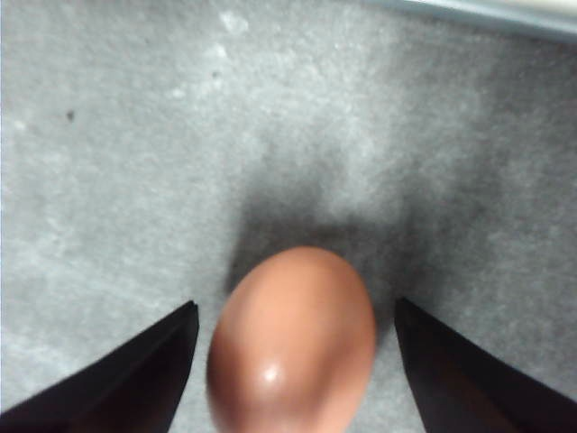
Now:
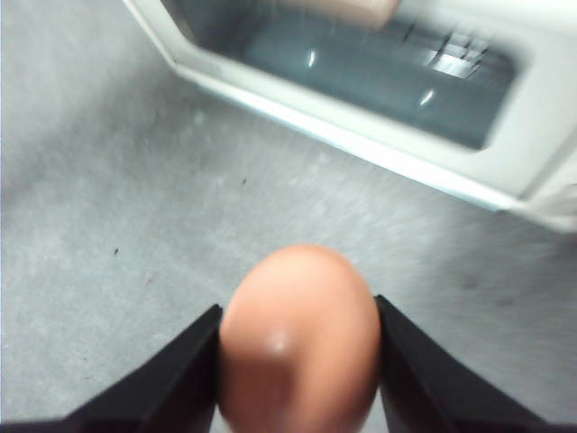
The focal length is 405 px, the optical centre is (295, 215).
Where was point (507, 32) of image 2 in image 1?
out of view
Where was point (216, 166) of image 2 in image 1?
[4, 93]
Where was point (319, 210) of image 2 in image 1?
[250, 152]
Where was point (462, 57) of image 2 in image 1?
out of view
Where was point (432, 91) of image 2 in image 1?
out of view
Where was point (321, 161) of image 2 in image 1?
[228, 26]
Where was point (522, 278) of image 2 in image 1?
out of view
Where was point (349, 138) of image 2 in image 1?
out of view
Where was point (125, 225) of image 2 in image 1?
out of view
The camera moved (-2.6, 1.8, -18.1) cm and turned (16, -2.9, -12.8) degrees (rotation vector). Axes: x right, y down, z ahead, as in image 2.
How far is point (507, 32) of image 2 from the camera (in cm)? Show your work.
Match in image 1: out of view, so can't triangulate
Estimated depth ≈ 15.1 cm
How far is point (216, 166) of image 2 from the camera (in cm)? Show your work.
Match in image 1: (4, 93)
Lens distortion: small
Without the rotation = (4, 93) rotated by (-16, 2.9, 12.8) degrees = (69, 158)
Parallax in x = 69 - 216 = -147 px
Pixels from centre = 69 - 295 = -226 px
Depth = (focal length · move right - pixels from centre · move ahead) / parallax = (405 · (-2.6) - (-226) · (-18.1)) / (-147) = (-1053 - 4090.6) / (-147) = -5143.6 / (-147) = 35.0 cm
